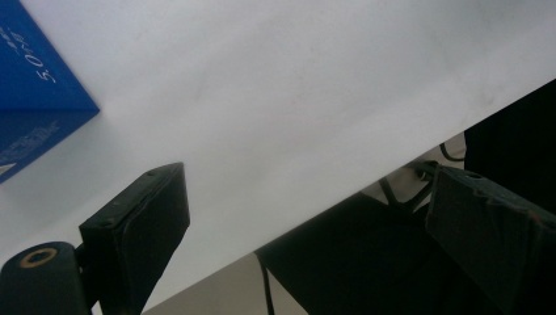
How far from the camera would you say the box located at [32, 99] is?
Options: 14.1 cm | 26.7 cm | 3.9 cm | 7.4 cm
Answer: 14.1 cm
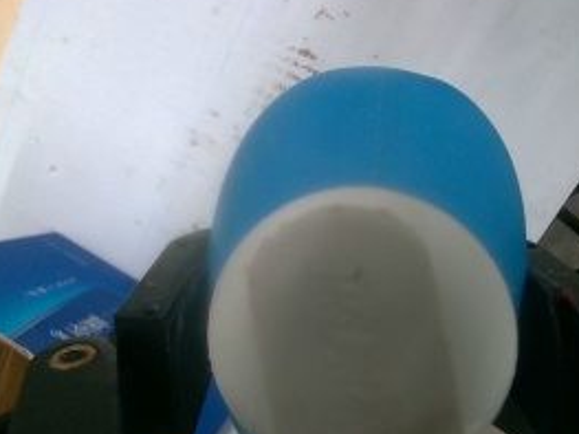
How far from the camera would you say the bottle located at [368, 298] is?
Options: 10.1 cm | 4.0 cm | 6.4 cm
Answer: 6.4 cm
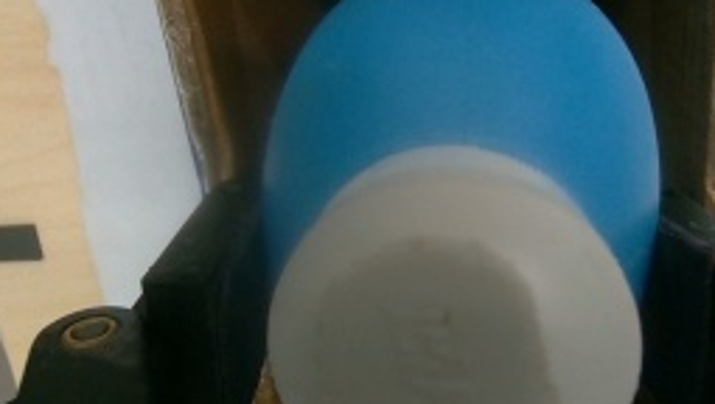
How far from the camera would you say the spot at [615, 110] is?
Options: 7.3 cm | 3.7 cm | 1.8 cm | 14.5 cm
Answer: 7.3 cm
